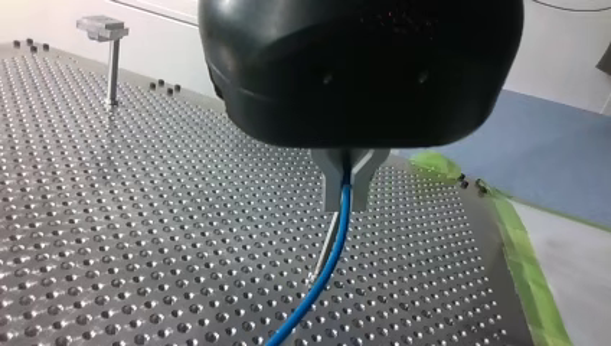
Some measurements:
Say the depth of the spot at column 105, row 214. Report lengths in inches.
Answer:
Around 15.3 in.
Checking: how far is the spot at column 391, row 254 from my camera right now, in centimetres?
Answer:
Around 45.3 cm.
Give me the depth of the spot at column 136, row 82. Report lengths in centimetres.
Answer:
Around 71.5 cm.
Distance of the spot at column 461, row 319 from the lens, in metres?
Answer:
Around 0.390 m.
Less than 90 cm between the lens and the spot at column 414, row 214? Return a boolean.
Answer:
True
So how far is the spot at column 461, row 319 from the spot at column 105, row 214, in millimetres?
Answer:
Around 328 mm.
